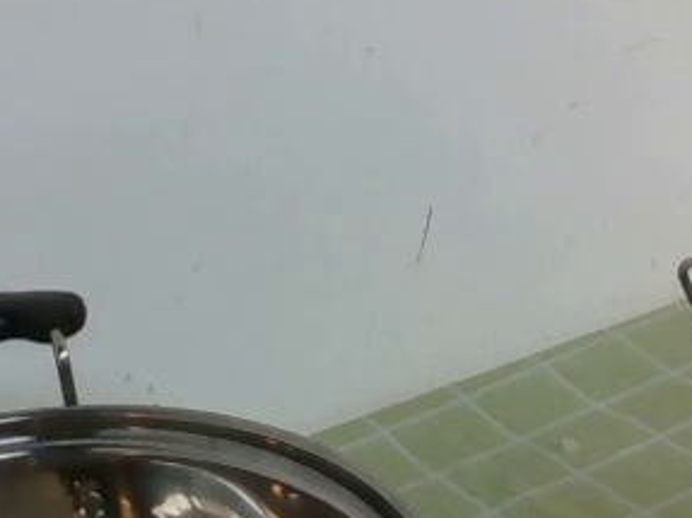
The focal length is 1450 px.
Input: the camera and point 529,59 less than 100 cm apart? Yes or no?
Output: Yes
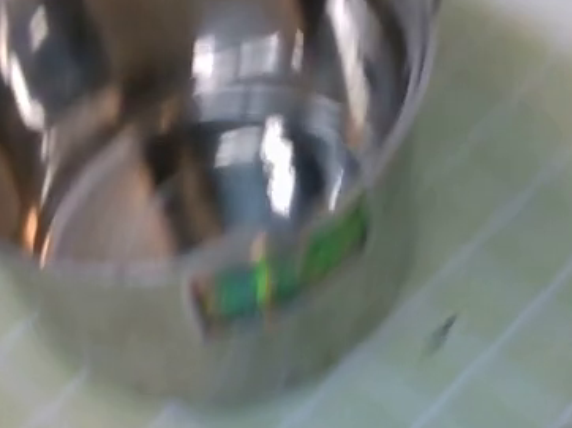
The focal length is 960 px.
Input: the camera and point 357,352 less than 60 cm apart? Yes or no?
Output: Yes
